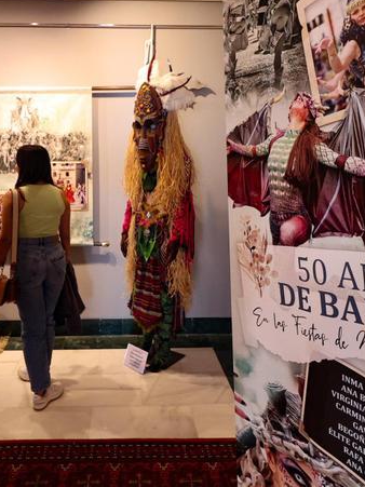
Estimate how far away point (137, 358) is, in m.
2.969
